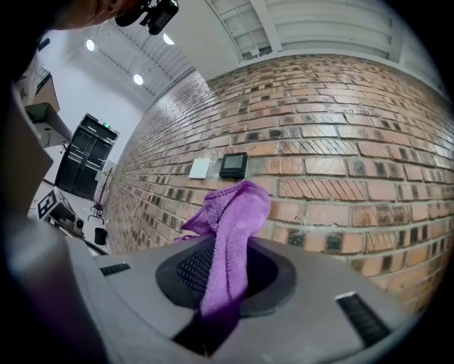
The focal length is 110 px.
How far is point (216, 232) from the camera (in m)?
0.095
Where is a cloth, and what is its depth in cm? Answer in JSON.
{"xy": [230, 228], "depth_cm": 9.3}
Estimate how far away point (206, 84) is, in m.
0.895
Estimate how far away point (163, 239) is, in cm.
41.7
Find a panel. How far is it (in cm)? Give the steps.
Pixel: (233, 164)
Edge pixels: (233, 153), (233, 178)
Apparent span = 178 - 153 = 25 px
Physical span: about 8.7 cm
Depth = focal length * physical span / apparent span = 110 * 8.7 / 25 = 38.3 cm
